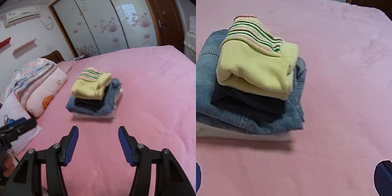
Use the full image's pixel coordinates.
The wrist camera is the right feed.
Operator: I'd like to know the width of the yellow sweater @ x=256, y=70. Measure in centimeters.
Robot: 15.4 cm.
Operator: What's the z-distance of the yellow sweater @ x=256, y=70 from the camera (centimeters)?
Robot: 37.5 cm.
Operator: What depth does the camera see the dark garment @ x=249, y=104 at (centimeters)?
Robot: 40.0 cm.
